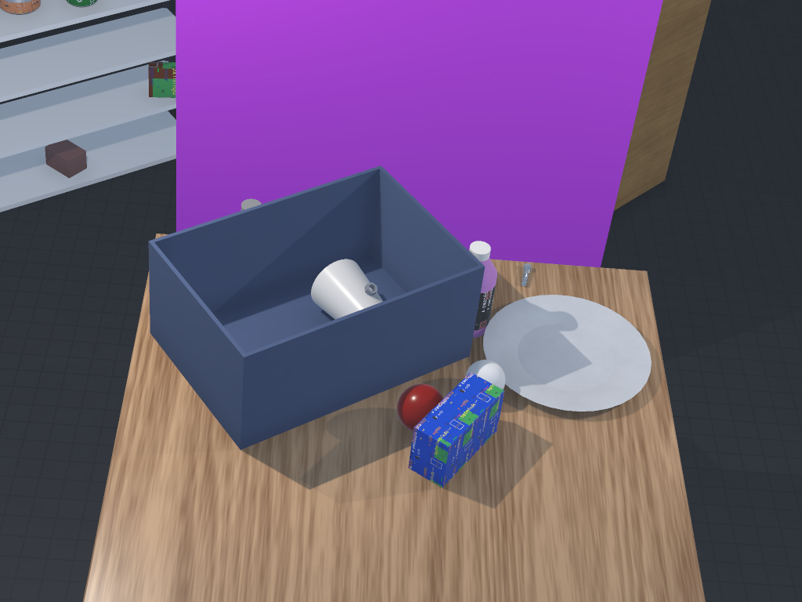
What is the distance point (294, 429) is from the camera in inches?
82.26

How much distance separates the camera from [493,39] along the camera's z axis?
2.55 meters

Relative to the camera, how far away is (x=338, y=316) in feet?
7.23

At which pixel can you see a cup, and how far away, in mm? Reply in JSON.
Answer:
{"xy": [342, 289], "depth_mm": 2199}

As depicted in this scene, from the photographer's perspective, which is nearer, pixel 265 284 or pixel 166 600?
pixel 166 600

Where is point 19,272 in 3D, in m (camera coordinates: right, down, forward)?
(-0.799, -0.060, 3.225)

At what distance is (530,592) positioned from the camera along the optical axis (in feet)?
6.29

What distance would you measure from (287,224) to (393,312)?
256 millimetres

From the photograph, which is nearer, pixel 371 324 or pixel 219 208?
pixel 371 324

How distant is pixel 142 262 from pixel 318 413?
1.28 m

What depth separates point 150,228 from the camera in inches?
132.83

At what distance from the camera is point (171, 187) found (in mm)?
3489

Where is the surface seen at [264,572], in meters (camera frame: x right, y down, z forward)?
(-0.169, 0.335, 1.902)

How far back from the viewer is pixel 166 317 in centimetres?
212.8

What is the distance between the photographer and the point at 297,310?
7.430ft

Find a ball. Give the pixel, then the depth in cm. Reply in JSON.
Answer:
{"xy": [417, 404], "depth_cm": 206.3}

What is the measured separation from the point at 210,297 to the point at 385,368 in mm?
288

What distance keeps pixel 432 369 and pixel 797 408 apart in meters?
1.22

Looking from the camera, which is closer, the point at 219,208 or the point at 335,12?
the point at 335,12
